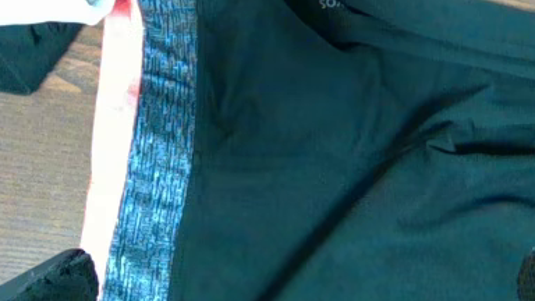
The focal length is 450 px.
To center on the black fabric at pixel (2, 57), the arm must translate left.
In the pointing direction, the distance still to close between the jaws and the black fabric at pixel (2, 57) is nineteen centimetres.
